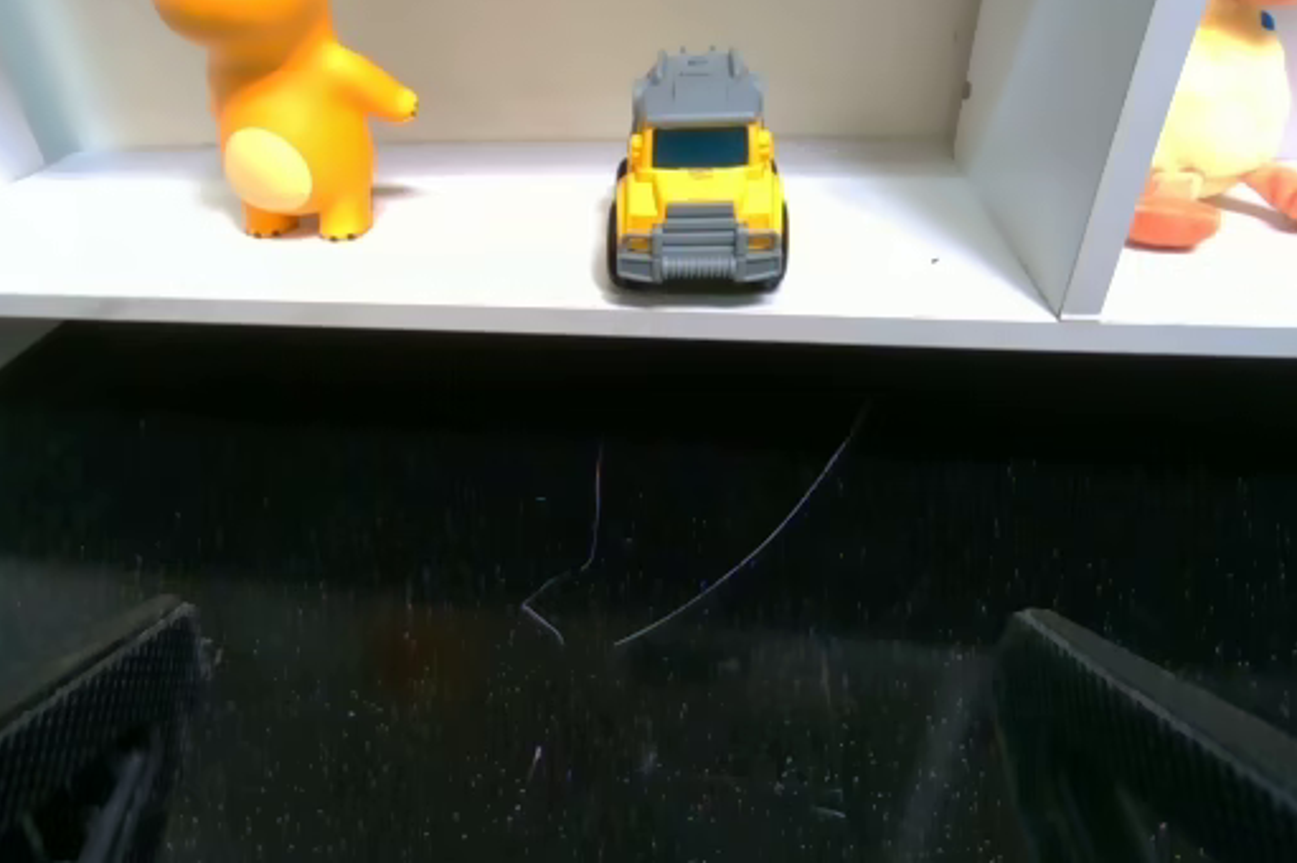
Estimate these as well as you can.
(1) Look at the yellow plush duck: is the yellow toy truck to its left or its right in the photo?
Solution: left
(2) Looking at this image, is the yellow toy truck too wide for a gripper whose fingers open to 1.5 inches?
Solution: yes
